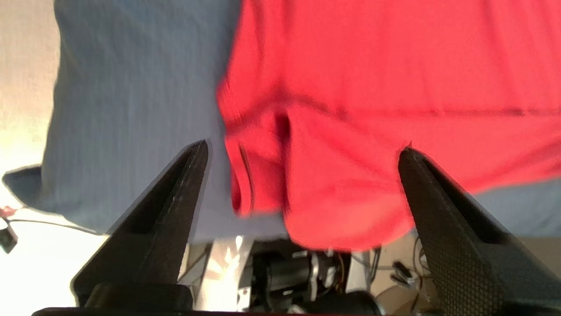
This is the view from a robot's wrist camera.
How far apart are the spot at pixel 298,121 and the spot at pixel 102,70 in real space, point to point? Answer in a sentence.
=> Taking depth into account, the spot at pixel 298,121 and the spot at pixel 102,70 are 141 mm apart.
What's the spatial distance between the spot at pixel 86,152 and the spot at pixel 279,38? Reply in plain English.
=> Straight-line distance, the spot at pixel 86,152 to the spot at pixel 279,38: 163 mm.
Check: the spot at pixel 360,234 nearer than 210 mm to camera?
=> no
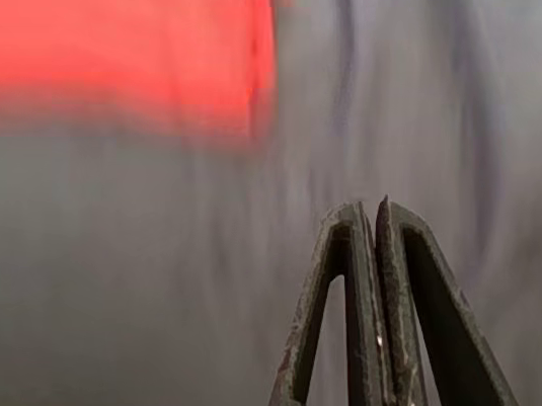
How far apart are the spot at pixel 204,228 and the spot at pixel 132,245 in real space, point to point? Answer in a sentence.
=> Taking depth into account, the spot at pixel 204,228 and the spot at pixel 132,245 are 40 mm apart.
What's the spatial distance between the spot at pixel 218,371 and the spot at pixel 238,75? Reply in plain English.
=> Straight-line distance, the spot at pixel 218,371 to the spot at pixel 238,75: 188 mm.
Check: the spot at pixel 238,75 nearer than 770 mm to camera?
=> yes
